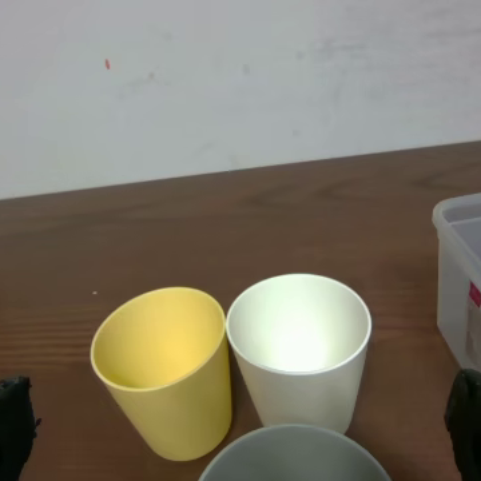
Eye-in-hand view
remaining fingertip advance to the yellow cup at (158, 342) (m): 0.149
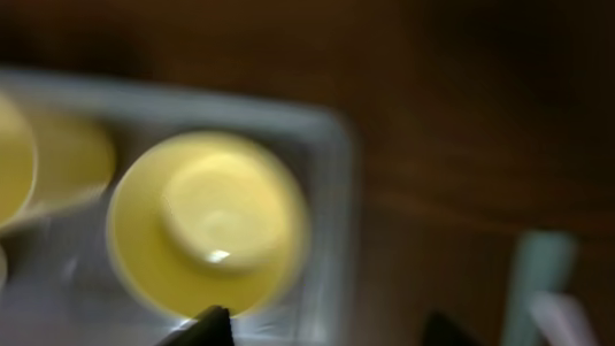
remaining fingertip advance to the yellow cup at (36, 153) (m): 0.103
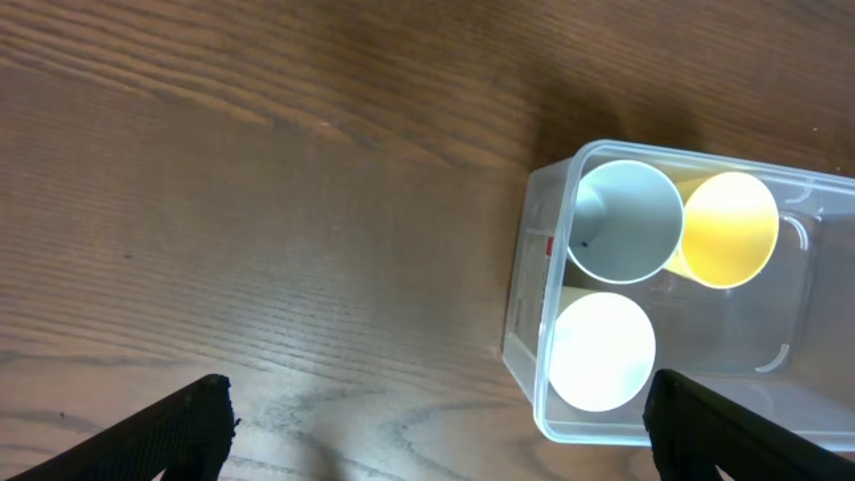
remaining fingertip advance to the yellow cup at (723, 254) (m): 0.199
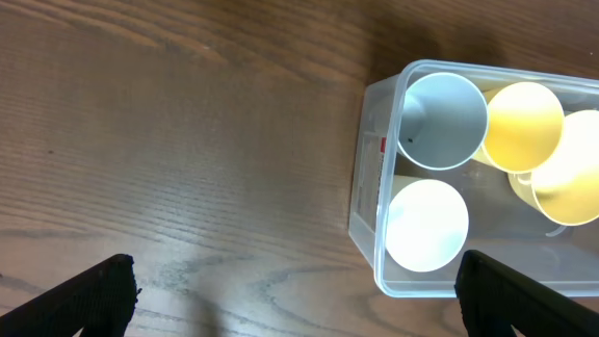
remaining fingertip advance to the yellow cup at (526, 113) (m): 0.212
